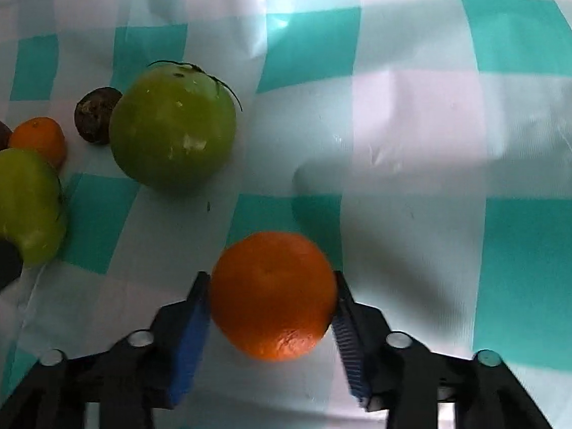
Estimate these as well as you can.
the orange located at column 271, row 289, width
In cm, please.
4.3 cm
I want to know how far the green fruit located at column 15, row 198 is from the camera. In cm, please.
11.3 cm
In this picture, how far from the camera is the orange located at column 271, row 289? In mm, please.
95 mm
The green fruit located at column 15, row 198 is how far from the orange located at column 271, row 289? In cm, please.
12.7 cm
